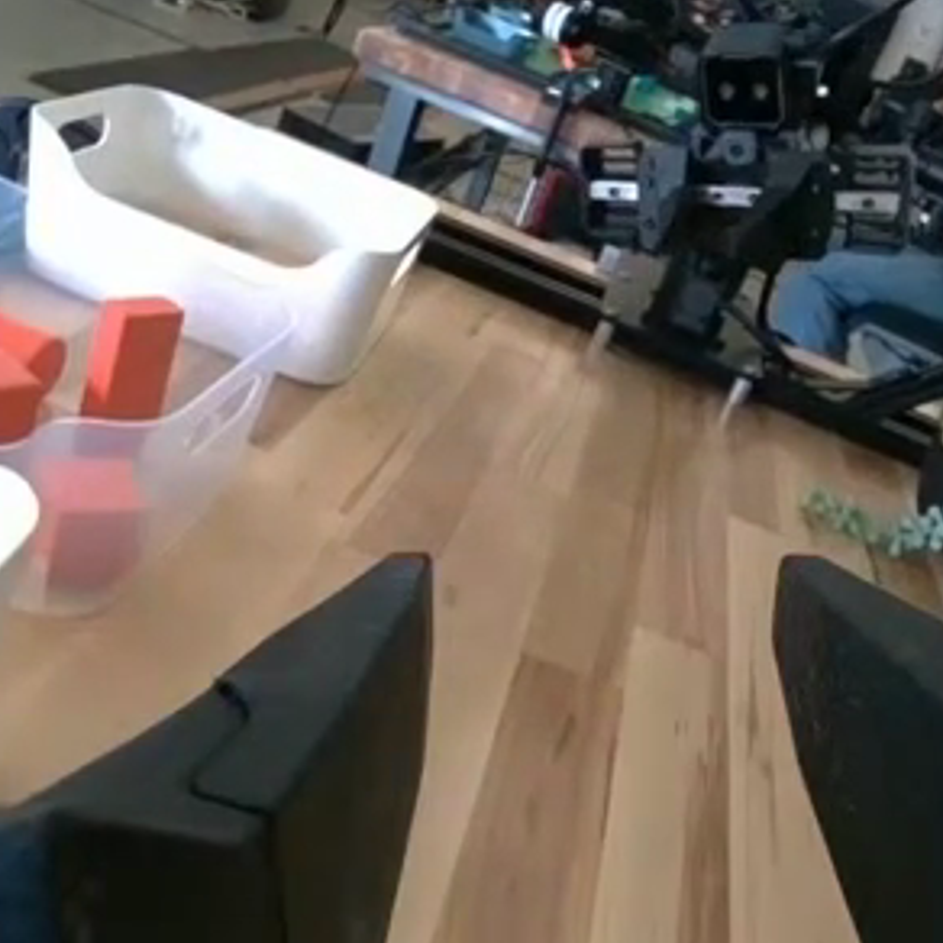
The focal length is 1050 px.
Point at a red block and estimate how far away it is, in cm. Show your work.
Pixel: (137, 337)
Edge pixels: (90, 350), (173, 367)
Apparent span = √((173 − 90)² + (367 − 350)²) = 85 px
True span ≈ 3.2 cm
Distance from the camera = focal length × true span / apparent span = 1050 × 3.2 / 85 = 39.5 cm
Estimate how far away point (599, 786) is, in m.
0.36
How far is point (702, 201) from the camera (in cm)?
60.4
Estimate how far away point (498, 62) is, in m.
1.64
